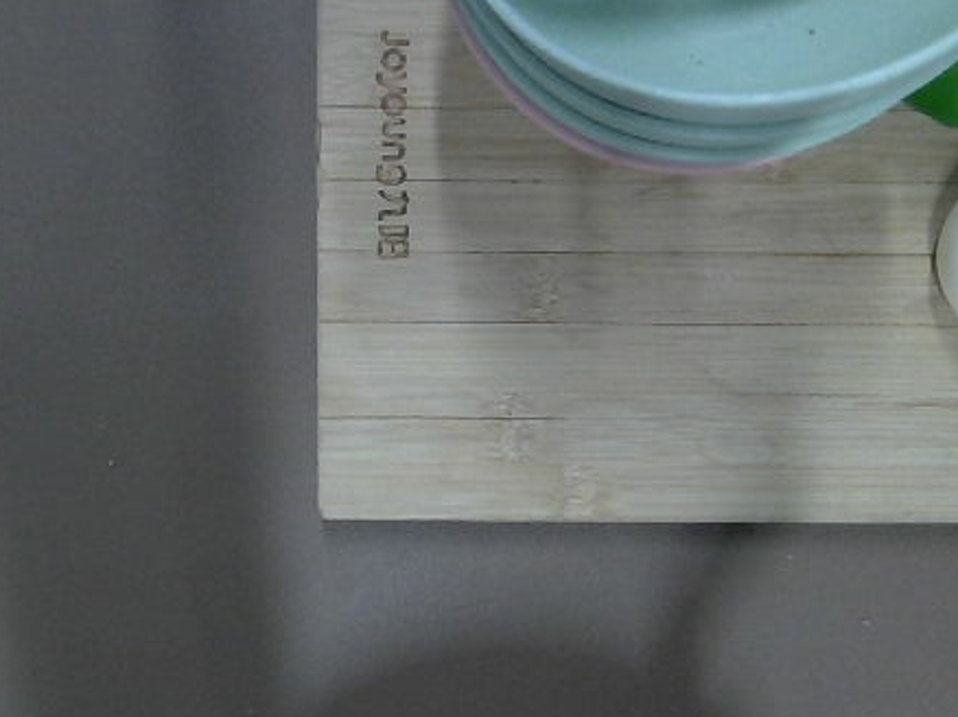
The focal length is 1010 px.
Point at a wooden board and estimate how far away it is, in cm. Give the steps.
Pixel: (609, 363)
Edge pixels: (318, 215), (941, 215)
Span in pixels = 941 − 318 = 623 px
True span ≈ 19.9 cm
Distance from the camera = focal length × true span / span in pixels = 1010 × 19.9 / 623 = 32.3 cm
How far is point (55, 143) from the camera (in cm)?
33.3
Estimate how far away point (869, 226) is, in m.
0.32
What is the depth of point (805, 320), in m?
0.33
